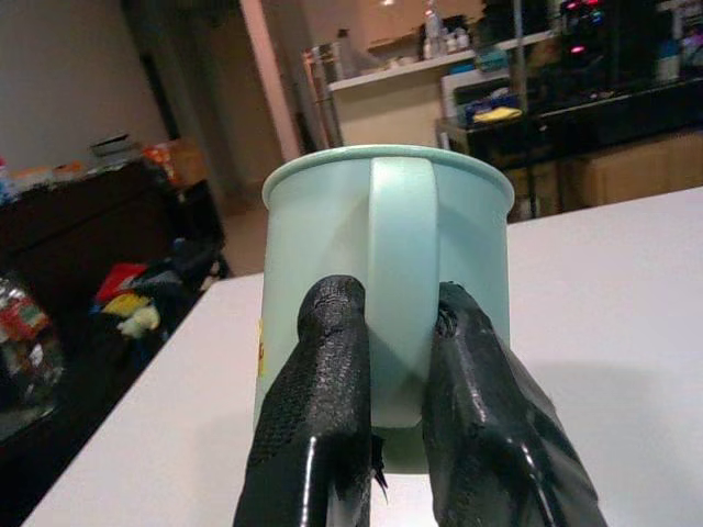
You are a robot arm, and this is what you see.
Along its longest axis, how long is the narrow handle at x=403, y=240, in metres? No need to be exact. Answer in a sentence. The longest side of the narrow handle at x=403, y=240 is approximately 0.05 m.
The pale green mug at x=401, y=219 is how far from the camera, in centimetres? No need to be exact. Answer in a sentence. From where the picture was taken, the pale green mug at x=401, y=219 is about 8 cm away.
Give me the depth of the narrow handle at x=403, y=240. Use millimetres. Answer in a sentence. From the viewpoint of this photo, the narrow handle at x=403, y=240 is 83 mm away.
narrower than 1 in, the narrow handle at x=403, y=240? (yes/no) Yes
